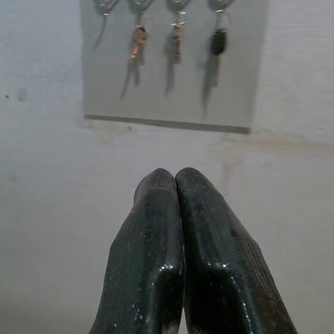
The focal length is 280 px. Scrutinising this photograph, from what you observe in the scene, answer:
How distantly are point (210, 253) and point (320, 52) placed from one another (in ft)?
1.416

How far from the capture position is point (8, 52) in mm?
525

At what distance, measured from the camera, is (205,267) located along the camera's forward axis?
0.060 meters

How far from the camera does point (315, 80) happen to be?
409 mm

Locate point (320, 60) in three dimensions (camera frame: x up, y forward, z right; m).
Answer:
(0.149, 0.401, 0.213)

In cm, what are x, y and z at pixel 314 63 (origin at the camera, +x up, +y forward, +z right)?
(14.5, 40.4, 20.7)

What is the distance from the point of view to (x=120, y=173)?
0.533 m

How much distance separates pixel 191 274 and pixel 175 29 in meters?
0.426

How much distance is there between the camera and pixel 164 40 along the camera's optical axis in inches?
16.97

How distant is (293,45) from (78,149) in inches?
15.92

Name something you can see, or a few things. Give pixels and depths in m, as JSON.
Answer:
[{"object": "black key", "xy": [218, 43], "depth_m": 0.400}, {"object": "silver key", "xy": [176, 40], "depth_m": 0.416}, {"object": "copper key", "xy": [138, 43], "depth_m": 0.442}]

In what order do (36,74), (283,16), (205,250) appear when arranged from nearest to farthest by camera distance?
(205,250) → (283,16) → (36,74)

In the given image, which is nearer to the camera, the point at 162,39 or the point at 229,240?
the point at 229,240

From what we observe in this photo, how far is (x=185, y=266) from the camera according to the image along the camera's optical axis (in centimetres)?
6.2

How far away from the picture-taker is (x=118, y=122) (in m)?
0.501

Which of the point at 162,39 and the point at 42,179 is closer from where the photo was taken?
the point at 162,39

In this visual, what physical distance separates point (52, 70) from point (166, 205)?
1.721 feet

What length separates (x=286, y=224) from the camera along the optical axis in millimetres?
479
